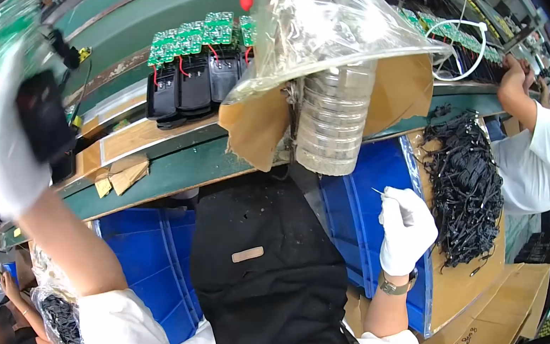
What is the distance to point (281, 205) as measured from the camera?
483 mm

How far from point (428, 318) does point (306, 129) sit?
1.633ft

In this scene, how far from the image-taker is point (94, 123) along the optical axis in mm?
274

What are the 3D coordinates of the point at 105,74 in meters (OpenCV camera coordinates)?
(-0.387, -0.238, 0.350)

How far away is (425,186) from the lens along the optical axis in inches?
14.06

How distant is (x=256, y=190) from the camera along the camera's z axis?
1.505ft

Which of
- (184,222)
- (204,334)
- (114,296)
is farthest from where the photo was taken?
(184,222)

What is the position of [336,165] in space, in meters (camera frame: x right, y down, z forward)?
(0.059, -0.006, 0.202)

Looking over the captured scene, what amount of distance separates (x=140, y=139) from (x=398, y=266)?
40.1 cm

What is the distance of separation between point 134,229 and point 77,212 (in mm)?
206

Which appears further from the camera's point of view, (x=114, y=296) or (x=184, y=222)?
(x=184, y=222)

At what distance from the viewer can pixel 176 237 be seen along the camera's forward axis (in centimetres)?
70.6

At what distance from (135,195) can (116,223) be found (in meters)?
0.171

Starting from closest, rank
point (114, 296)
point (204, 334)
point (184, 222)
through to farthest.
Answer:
1. point (114, 296)
2. point (204, 334)
3. point (184, 222)

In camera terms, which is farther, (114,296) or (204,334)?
(204,334)

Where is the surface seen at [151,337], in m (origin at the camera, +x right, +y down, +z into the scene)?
(-0.161, 0.217, 0.187)

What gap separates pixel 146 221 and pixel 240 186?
0.352 metres

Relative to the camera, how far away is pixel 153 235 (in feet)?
1.884

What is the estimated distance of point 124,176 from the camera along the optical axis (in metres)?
0.308

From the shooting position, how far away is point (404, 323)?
0.909 ft

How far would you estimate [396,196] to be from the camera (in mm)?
219

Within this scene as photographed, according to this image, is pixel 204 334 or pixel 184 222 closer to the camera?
pixel 204 334

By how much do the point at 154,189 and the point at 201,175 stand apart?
3.48 inches
